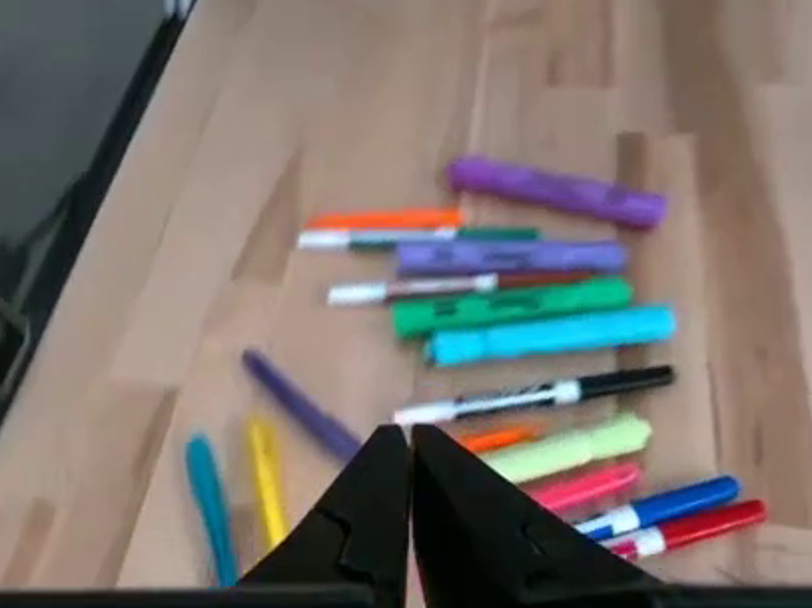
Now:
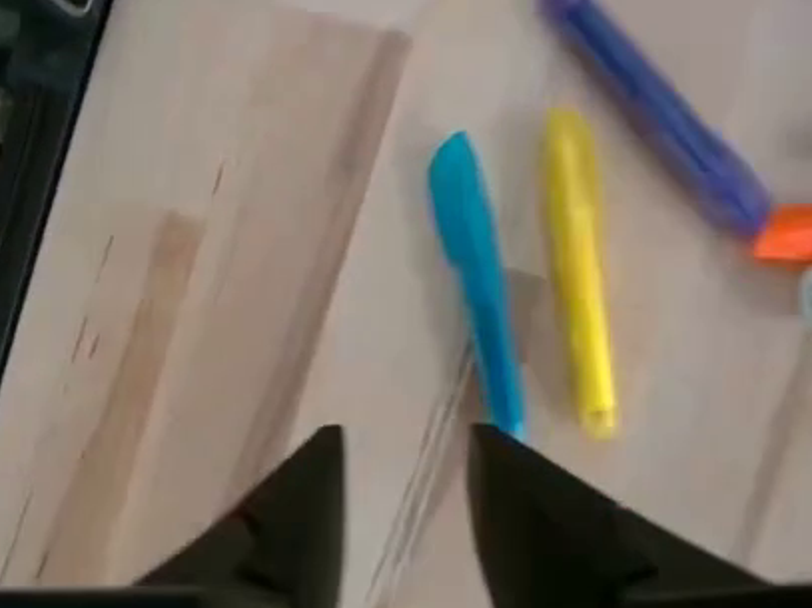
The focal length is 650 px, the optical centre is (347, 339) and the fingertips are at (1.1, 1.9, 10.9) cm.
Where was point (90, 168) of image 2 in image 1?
out of view
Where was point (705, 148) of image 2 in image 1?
[325, 426]
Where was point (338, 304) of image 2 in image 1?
[133, 541]
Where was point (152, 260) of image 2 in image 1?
[23, 529]
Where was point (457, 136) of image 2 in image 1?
[200, 435]
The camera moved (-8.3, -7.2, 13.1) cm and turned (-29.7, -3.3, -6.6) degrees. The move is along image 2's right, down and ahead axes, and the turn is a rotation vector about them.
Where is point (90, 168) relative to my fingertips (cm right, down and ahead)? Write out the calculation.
Match in image 1: out of view, so can't triangulate
Depth ≈ 20.6 cm
Right of the camera = (x - centre x) × depth / focal length = (90 - 347) × 20.6 / 650 = -8.1 cm
Down from the camera = (y - centre y) × depth / focal length = (168 - 339) × 20.6 / 650 = -5.4 cm
Offset = (right, down, depth) - fingertips = (-8.1, -5.4, 20.6) - (1.1, 1.9, 10.9) = (-9.2, -7.3, 9.7) cm
Between the fingers? no
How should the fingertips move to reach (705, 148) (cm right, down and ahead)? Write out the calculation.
Match in image 1: (325, 426)
Lens distortion: small
Without the rotation = (325, 426) rotated by (29.7, 3.3, 6.6) degrees = (373, 75)
Disparity in x = 373 - 705 = -332 px
Pixels from centre = 373 - 347 = 26 px
Depth = (focal length × move right - pixels from centre × move ahead) / disparity = (650 × (-8.3) - 26 × 13.1) / (-332) = (-5395 - 340.6) / (-332) = -5735.6 / (-332) = 17.3 cm
Right of the camera = (x - centre x) × depth / focal length = (705 - 347) × 17.3 / 650 = 9.5 cm
Down from the camera = (y - centre y) × depth / focal length = (148 - 339) × 17.3 / 650 = -5.1 cm
Offset = (right, down, depth) - fingertips = (9.5, -5.1, 17.3) - (1.1, 1.9, 10.9) = (8.4, -7.0, 6.4) cm
Between the fingers? no
